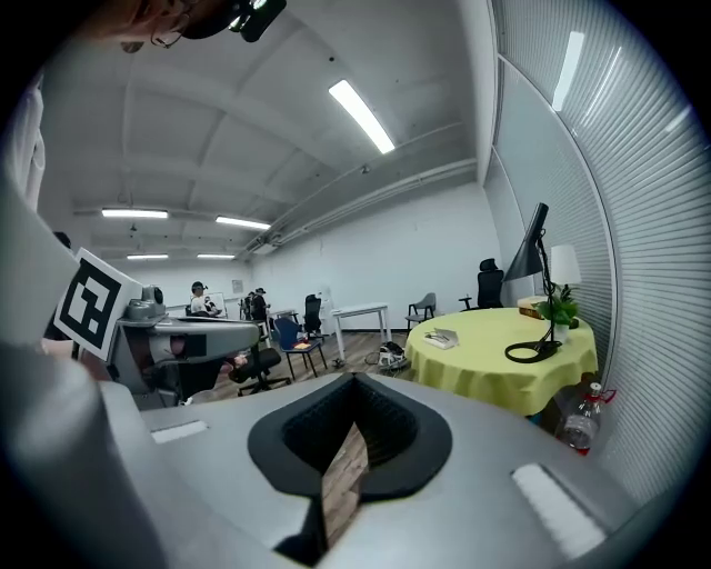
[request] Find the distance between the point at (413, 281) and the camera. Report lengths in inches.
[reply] 124.8 in
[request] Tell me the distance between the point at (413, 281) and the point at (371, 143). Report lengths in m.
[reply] 2.828 m
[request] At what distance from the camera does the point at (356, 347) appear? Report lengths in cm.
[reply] 299.4 cm
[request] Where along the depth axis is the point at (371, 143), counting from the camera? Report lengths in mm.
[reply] 2640 mm
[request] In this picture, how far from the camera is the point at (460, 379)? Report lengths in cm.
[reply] 48.3 cm
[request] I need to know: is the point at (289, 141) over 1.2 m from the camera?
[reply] Yes
